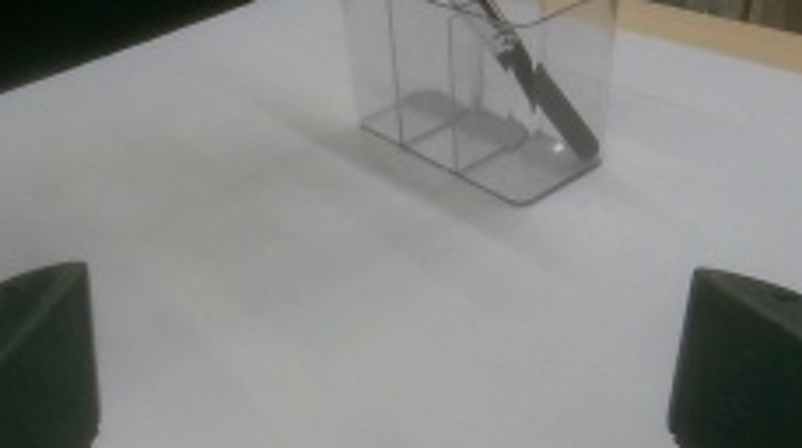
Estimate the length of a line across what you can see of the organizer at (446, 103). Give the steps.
Physical size ≈ 12.7 cm
Opposite edges: (352, 48), (610, 72)
Size in the image = √((610 - 352)² + (72 - 48)²) = 259 px
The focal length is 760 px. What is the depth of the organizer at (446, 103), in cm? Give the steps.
Distance = focal length · physical size / size in the image = 760 · 12.7 / 259 = 37.3 cm
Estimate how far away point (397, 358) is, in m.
0.284
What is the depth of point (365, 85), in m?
0.407
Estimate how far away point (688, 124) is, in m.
0.387
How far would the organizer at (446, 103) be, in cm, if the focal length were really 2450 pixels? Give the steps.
Distance = focal length · physical size / size in the image = 2450 · 12.7 / 259 = 120.1 cm
